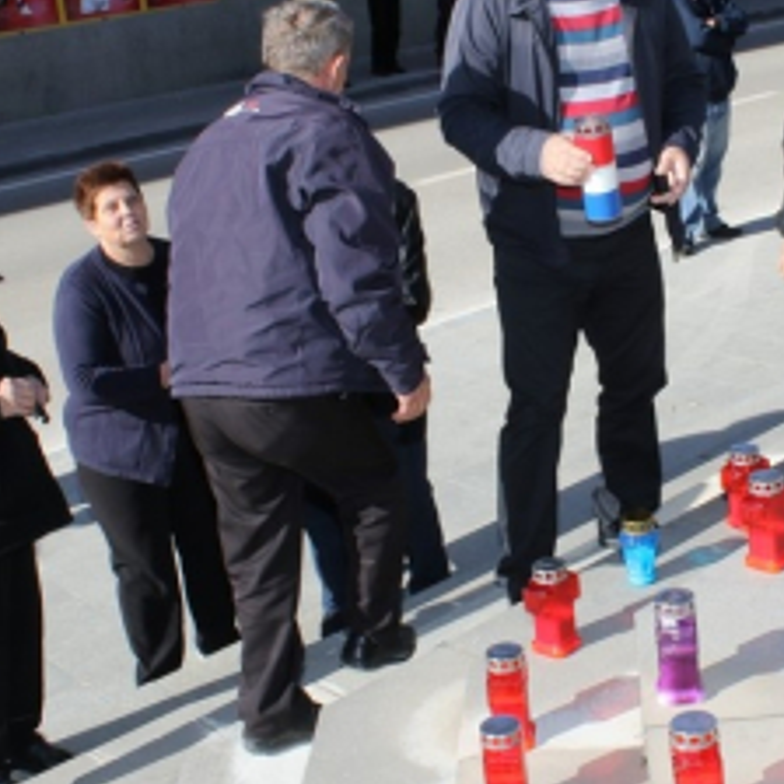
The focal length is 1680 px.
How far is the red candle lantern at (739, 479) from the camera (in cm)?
512.5
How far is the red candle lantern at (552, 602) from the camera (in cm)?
444.5
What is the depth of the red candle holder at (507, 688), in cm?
398.2
